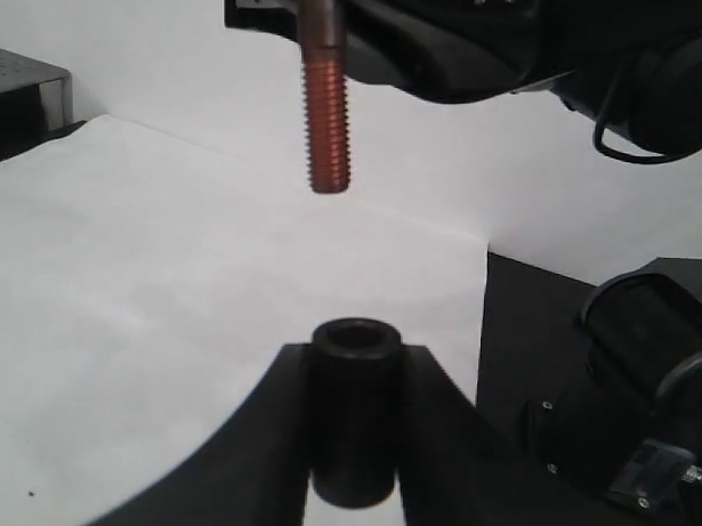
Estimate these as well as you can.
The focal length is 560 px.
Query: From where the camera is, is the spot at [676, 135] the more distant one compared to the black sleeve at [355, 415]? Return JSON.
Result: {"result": true}
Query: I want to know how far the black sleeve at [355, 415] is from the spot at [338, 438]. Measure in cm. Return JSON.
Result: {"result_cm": 0.6}
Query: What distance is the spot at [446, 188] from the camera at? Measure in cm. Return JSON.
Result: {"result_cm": 70.6}
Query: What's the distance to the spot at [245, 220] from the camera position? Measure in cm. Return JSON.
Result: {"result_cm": 64.6}
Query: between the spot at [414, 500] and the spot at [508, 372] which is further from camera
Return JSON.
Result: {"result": "spot at [508, 372]"}
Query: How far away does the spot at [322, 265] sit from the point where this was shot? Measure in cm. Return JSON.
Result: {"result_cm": 61.6}
